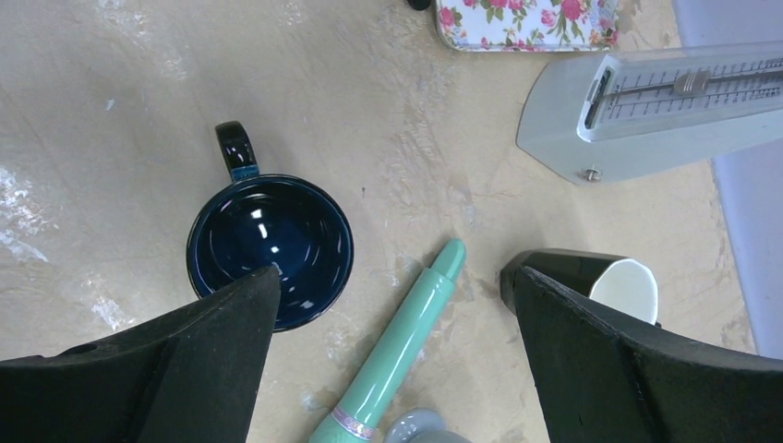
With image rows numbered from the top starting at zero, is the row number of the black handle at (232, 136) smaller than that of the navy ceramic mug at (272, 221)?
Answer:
Yes.
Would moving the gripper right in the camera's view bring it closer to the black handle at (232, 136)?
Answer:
No.
